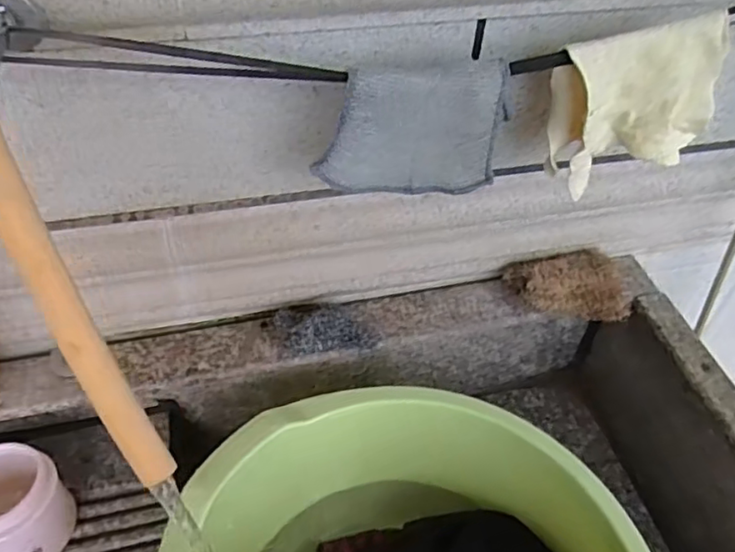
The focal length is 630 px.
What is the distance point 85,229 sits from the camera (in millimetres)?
530

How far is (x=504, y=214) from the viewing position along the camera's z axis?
62.2 cm

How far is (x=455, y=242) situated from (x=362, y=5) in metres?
0.27

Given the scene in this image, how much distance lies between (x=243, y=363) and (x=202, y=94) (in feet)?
0.87

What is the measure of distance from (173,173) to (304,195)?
0.11m

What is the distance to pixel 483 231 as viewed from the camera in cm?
63.6

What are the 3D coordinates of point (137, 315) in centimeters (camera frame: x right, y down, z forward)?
(-22.2, 3.8, 61.4)

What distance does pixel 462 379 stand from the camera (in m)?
0.81

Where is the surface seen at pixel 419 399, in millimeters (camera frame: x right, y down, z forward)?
(51, 122, 624)

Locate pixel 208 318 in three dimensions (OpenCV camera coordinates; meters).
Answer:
(-0.158, 0.042, 0.631)

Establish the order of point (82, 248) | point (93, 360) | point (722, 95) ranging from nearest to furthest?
point (93, 360) < point (82, 248) < point (722, 95)

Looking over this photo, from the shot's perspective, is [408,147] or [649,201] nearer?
[408,147]

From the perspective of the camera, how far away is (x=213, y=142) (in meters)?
0.51

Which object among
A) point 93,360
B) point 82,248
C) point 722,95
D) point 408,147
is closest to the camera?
point 93,360

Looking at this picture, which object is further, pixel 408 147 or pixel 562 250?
pixel 562 250

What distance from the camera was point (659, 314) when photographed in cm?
66.8

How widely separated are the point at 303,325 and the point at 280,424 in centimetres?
9.5

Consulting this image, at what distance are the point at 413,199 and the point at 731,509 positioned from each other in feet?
1.43

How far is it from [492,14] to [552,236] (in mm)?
278

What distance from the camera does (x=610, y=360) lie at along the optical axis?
786mm

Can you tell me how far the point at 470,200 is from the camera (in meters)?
0.60

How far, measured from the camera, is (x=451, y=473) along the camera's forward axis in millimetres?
646

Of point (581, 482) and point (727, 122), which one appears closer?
point (581, 482)
